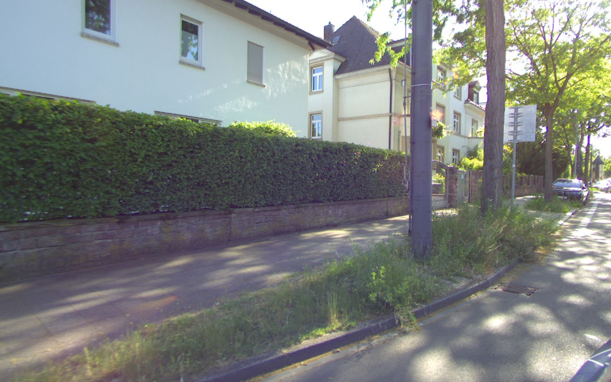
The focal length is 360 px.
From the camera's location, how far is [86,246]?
5020 mm

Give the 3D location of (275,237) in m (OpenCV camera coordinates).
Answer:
(-0.61, 0.93, 7.39)

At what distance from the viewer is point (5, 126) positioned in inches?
186

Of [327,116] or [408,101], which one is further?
[327,116]

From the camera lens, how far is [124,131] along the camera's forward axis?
5.28 meters

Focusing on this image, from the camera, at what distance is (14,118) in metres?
4.36

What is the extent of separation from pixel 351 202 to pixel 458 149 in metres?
25.3

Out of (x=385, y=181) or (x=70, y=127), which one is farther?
(x=385, y=181)

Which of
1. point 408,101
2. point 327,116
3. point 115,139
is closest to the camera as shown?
point 115,139

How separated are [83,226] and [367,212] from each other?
24.3 feet

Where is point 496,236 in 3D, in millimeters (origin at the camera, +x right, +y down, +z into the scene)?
(3743, 862, 6944)

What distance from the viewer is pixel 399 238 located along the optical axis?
7662 mm

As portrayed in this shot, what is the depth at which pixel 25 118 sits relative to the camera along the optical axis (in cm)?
445

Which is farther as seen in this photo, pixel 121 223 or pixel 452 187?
pixel 452 187

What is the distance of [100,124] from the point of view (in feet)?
16.4

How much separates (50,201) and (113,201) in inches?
28.7

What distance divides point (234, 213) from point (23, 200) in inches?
126

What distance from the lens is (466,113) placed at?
107 ft

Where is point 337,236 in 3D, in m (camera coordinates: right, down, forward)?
(0.70, 0.94, 7.75)

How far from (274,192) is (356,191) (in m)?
3.19

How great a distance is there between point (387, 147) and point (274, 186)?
5.33 metres

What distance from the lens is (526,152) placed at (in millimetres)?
37837

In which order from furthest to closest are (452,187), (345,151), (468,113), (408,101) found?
(468,113) → (452,187) → (345,151) → (408,101)
